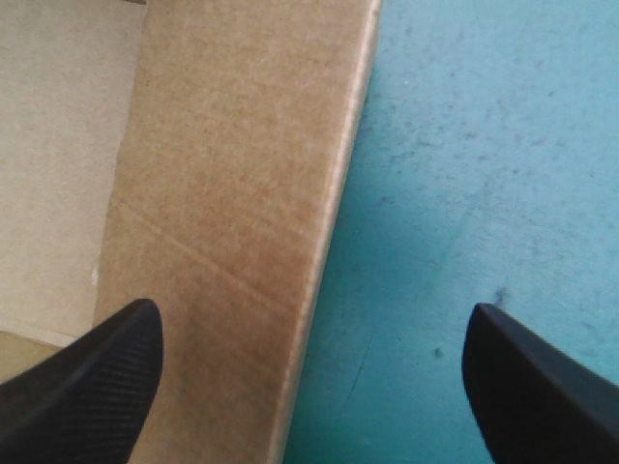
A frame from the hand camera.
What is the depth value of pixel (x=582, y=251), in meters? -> Approx. 0.217 meters
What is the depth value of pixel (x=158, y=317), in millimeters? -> Approx. 118 millimeters
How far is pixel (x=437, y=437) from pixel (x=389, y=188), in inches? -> Approx. 4.7 inches
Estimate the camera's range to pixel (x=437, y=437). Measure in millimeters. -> Approx. 228 millimeters
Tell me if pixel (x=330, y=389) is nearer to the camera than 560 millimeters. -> Yes
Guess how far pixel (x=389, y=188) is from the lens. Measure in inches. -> Approx. 8.9 inches
